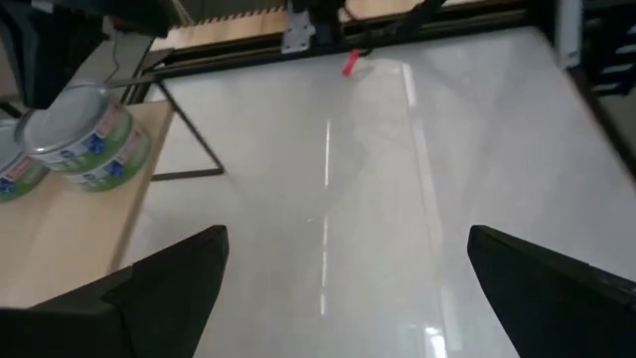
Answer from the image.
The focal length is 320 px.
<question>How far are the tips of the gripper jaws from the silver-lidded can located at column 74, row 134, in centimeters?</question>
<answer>27 centimeters.</answer>
